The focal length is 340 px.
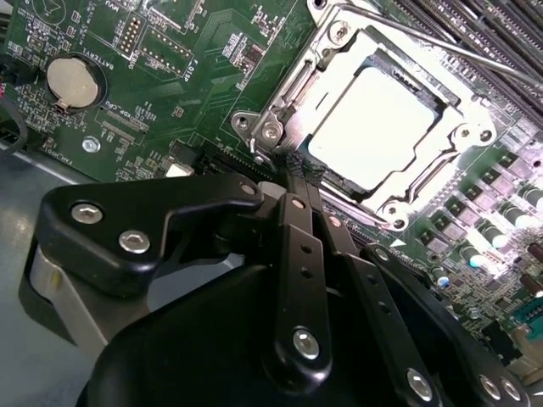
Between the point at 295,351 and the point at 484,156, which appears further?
the point at 484,156

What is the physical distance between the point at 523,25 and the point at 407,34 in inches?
1.73

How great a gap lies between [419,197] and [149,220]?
130 mm

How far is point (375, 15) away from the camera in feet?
0.410

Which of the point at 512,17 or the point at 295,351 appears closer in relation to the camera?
the point at 295,351

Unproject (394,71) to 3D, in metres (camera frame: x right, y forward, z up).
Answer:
(0.050, 0.134, 0.052)

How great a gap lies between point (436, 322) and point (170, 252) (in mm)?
74

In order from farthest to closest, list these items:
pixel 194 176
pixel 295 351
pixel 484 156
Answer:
1. pixel 484 156
2. pixel 194 176
3. pixel 295 351

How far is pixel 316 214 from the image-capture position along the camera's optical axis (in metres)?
0.123

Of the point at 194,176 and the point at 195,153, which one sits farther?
the point at 195,153

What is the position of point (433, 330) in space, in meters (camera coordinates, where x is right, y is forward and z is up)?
(0.044, 0.089, -0.034)

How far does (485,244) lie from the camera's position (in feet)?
0.577

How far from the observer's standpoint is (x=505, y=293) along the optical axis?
0.194 meters

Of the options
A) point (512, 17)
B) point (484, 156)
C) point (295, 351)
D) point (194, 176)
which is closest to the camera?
point (295, 351)

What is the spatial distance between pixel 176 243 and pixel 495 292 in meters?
0.191

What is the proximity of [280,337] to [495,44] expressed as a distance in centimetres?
14.1

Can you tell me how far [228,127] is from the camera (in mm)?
149

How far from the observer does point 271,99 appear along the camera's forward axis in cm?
14.0

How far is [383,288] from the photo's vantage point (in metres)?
0.090

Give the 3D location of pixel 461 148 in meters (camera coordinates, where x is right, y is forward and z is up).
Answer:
(0.085, 0.148, 0.023)

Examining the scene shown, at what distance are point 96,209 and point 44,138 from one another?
0.343 feet

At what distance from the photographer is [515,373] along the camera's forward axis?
18.8cm

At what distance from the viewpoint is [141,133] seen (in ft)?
0.493
